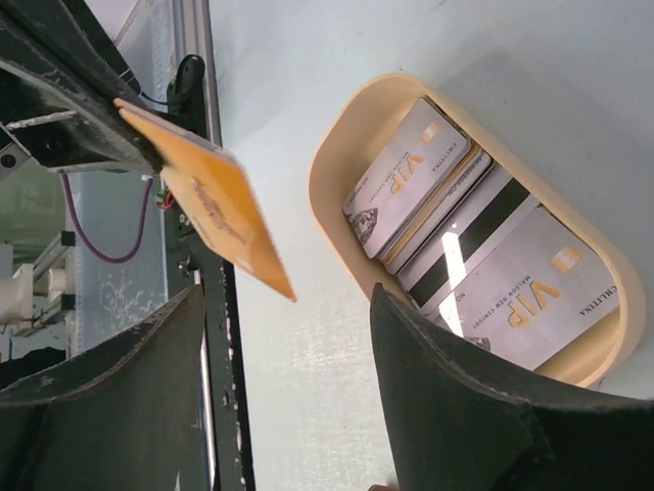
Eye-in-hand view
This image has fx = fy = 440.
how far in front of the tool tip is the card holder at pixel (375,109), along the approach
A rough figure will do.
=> 6 in
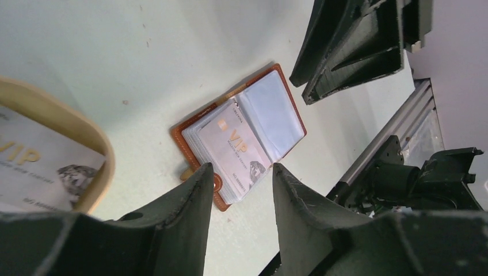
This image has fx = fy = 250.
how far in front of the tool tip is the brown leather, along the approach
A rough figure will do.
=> 3 in
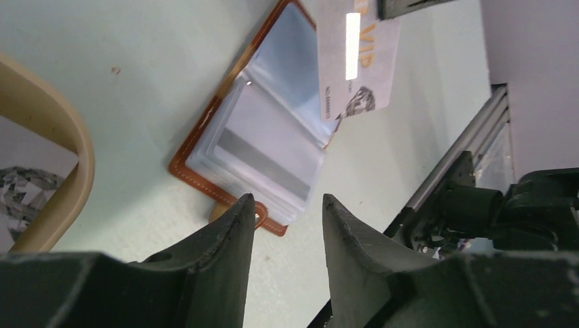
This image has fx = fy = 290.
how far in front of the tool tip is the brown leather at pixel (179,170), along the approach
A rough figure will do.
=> 1 in
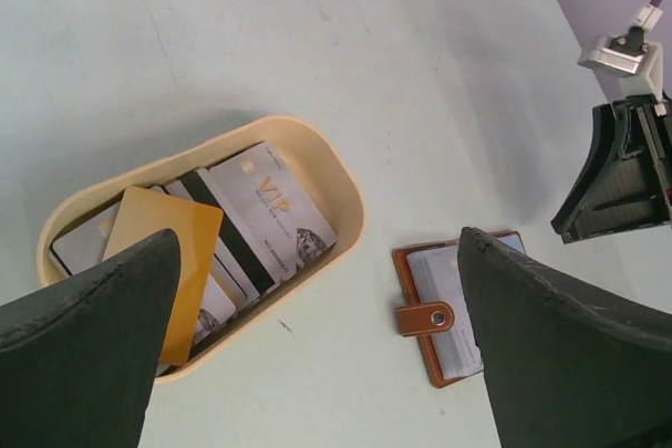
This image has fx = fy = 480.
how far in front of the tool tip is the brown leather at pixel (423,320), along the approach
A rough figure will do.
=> 2 in
